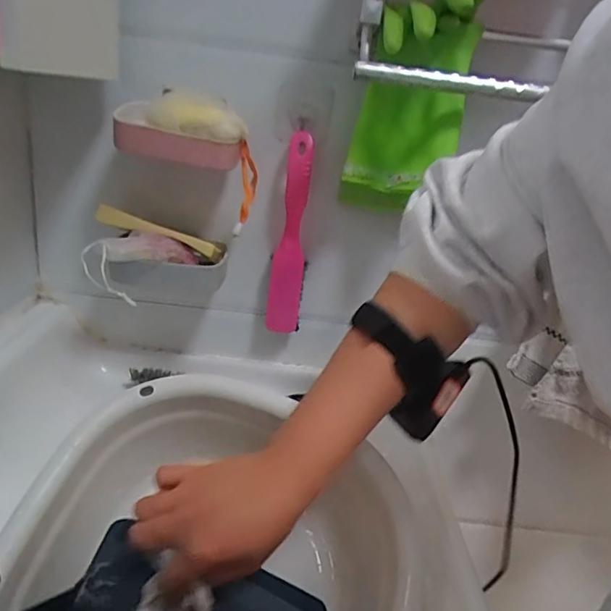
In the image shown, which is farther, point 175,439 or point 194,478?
point 175,439

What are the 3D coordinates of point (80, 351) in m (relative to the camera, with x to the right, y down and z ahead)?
(-0.274, 0.056, 0.639)

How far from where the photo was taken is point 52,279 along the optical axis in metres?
0.653

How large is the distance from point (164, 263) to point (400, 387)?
289 millimetres

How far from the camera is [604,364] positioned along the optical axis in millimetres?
312

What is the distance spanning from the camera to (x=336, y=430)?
1.174 ft

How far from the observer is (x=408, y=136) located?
21.35 inches

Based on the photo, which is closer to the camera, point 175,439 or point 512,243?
point 512,243

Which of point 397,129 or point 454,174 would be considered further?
point 397,129

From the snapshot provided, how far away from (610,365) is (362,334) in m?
0.157

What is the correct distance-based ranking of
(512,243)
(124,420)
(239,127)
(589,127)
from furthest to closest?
(239,127)
(124,420)
(512,243)
(589,127)

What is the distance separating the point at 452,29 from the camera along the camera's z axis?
1.667 feet

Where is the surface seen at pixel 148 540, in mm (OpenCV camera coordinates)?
(-108, 161, 359)

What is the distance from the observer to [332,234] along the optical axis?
2.046 ft

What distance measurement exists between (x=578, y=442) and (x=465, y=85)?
0.541m

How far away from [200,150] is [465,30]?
0.931ft

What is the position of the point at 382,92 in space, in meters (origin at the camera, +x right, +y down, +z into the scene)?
(0.075, -0.208, 0.511)

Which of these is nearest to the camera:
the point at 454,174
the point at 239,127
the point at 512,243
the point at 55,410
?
the point at 512,243

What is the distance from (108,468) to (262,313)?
0.269 meters

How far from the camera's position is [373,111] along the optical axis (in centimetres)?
52.4

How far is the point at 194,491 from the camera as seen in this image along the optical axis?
1.187 feet

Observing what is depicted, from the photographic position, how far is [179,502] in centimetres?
36.0

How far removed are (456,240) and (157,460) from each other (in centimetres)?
34.6
